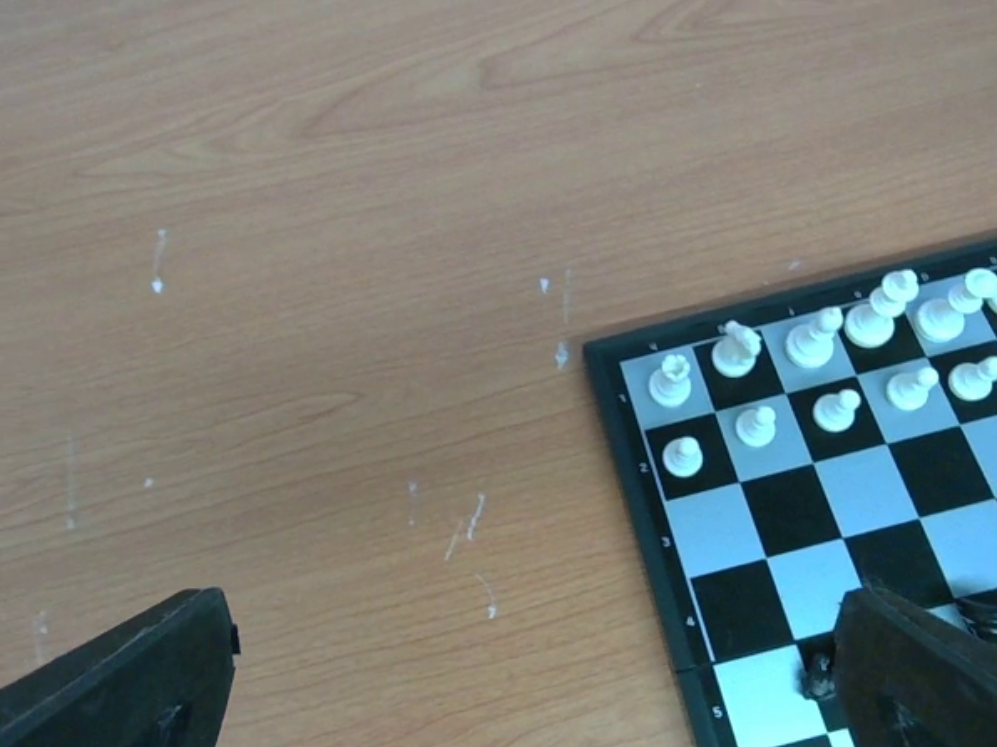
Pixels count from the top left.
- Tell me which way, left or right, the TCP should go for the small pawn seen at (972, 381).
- Right, that's it.
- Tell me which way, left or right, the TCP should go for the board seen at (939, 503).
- Right, that's it.
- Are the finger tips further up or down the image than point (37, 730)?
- The finger tips are further up in the image.
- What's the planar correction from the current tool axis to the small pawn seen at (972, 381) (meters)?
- It's 0.181 m right and 0.036 m down.
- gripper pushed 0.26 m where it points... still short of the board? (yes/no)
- No.
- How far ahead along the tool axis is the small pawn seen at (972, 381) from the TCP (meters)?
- Something like 0.173 m.
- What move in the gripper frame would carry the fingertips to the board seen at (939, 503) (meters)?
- It's 0.162 m right, 0.077 m down and 0.145 m forward.
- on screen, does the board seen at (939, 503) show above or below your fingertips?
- The board seen at (939, 503) appears above the fingertips in the picture.
